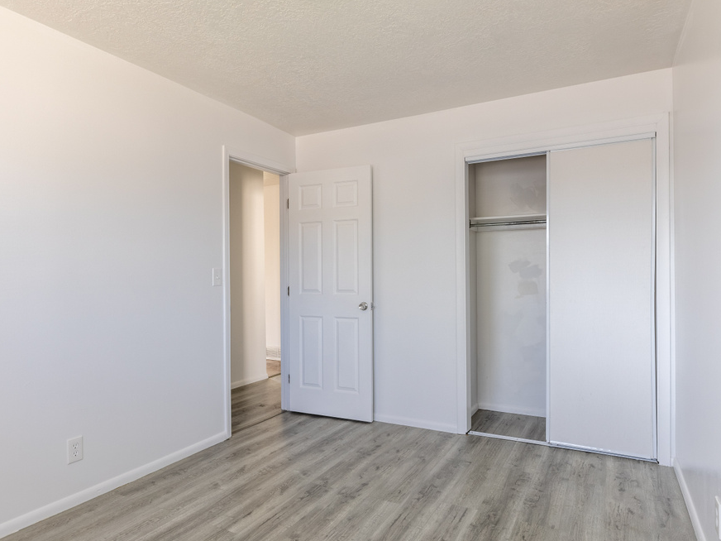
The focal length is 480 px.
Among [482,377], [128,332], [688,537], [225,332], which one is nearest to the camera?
[688,537]

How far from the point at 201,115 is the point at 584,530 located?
3.31 m

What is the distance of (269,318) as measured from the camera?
22.7 ft

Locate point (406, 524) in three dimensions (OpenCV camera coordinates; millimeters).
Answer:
(220, 1233, 2349)

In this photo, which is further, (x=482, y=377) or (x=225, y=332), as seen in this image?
(x=482, y=377)

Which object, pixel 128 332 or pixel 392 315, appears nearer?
pixel 128 332

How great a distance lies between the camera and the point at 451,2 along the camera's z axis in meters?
2.27

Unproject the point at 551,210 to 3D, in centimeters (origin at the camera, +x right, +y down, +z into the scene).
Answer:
(132, -41, 340)

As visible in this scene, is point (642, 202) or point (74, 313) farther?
point (642, 202)

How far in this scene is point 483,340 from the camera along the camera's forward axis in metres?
4.38

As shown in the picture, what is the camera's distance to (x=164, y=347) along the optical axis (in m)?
3.02

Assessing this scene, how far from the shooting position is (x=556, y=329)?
11.2ft

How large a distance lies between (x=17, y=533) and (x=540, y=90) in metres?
4.00

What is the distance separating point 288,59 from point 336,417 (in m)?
2.79

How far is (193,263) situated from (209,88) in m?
1.19

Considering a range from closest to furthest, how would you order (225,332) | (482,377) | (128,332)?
(128,332), (225,332), (482,377)

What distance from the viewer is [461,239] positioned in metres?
3.69

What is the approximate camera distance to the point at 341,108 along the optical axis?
3700mm

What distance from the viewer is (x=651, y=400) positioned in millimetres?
3125

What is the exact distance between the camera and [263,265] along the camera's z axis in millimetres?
5645

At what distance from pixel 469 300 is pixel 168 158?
7.94 ft

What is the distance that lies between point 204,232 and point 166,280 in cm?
46

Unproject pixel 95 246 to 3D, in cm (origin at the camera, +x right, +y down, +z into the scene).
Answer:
(-146, -13, 260)
